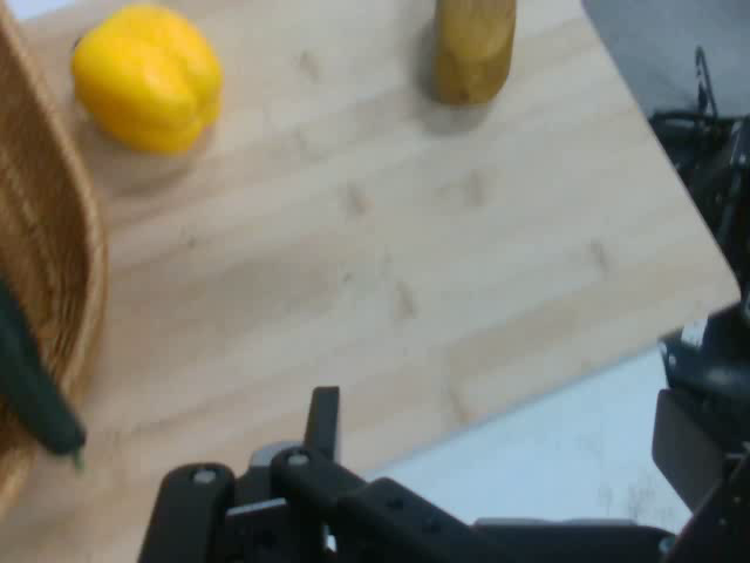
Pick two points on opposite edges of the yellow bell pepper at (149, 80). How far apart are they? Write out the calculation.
True size ≈ 8.0 cm
Opposite edges: (97, 122), (205, 37)
Size in the image = √((205 − 97)² + (122 − 37)²) = 137 px
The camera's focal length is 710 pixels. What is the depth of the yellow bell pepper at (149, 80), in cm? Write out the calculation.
Depth = focal length × true size / size in the image = 710 × 8.0 / 137 = 41.5 cm
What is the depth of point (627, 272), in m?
0.440
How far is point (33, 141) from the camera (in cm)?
41.8
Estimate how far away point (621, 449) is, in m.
0.419
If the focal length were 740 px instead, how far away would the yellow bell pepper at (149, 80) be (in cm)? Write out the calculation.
Depth = focal length × true size / size in the image = 740 × 8.0 / 137 = 43.2 cm
